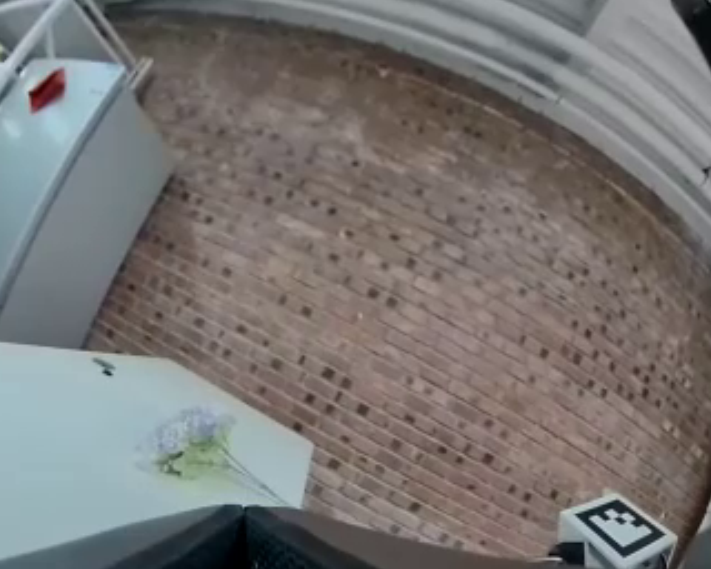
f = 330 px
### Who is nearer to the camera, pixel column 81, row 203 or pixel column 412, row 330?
Pixel column 81, row 203.

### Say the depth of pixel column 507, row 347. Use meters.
1.39 m.

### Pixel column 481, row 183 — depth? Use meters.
1.54 m.

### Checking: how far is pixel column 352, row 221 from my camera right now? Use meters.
1.43 m.

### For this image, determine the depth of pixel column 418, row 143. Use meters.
1.55 m.

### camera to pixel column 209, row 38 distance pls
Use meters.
1.62 m.

